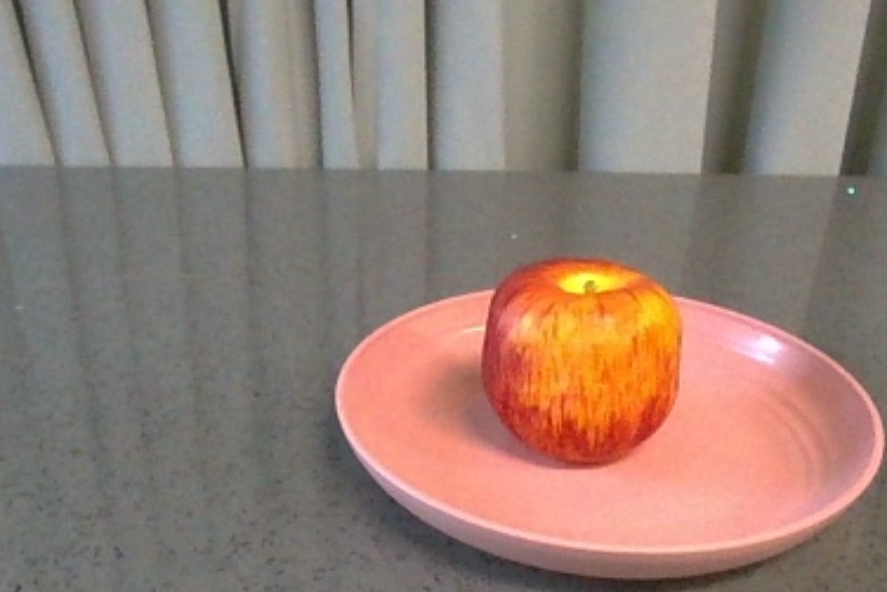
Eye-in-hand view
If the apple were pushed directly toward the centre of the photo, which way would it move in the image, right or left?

left

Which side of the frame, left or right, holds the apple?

right

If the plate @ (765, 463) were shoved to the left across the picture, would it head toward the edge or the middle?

the middle

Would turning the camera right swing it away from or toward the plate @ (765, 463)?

toward

